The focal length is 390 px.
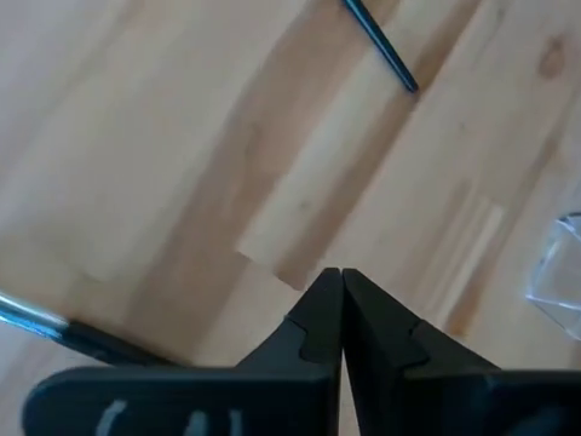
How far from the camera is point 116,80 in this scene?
7.93 inches

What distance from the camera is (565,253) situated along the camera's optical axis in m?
0.257

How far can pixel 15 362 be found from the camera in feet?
0.621

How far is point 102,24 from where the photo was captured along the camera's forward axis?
0.201 m

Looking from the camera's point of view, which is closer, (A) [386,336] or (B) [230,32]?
(A) [386,336]

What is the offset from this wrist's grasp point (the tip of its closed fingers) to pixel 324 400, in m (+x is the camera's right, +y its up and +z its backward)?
(-0.013, 0.004, 0.073)

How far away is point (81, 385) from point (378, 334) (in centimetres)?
4.8

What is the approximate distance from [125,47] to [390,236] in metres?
0.175

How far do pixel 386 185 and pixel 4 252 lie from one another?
0.199 metres

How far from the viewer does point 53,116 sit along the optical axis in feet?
0.640

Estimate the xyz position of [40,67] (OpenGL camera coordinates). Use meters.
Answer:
(-0.120, 0.073, -0.194)

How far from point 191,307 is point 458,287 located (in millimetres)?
160

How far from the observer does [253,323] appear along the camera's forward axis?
0.699ft

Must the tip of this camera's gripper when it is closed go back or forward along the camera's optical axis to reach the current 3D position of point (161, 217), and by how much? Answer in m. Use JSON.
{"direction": "forward", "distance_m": 0.096}

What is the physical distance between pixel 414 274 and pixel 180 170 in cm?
14.7

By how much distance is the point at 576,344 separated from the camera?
0.852ft

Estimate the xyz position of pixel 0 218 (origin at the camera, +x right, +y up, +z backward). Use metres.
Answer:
(-0.136, 0.000, -0.189)

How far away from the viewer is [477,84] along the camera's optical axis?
0.246 metres

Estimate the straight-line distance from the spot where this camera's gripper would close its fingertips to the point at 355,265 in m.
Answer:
0.120

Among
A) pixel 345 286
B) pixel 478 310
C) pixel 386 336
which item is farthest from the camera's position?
pixel 478 310

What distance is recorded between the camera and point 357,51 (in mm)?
229

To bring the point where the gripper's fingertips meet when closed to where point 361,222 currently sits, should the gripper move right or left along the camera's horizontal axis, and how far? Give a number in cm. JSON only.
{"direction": "right", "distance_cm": 2.6}

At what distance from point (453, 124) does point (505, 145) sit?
1.62 inches

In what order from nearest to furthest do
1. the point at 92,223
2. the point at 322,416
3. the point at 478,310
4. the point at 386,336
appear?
the point at 322,416 → the point at 386,336 → the point at 92,223 → the point at 478,310

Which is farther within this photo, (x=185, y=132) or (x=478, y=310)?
(x=478, y=310)

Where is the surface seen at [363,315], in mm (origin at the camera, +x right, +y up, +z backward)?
(15, -19, -78)

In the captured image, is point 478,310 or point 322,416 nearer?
point 322,416
